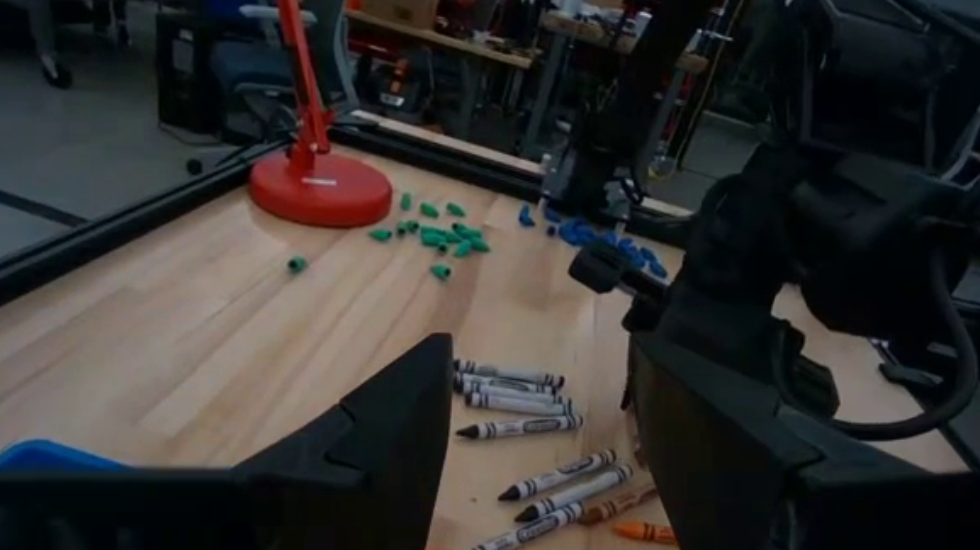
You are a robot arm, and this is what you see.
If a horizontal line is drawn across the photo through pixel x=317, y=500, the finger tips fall above it.
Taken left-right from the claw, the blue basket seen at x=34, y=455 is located 18.8cm left.
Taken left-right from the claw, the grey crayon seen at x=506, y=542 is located 0.7cm left.
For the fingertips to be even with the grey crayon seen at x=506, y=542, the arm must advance 12.7cm.
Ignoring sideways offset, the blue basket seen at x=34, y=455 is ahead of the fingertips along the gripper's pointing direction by 7.3cm.
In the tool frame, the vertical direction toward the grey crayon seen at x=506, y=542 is down.
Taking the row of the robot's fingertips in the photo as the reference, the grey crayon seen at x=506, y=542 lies below it.
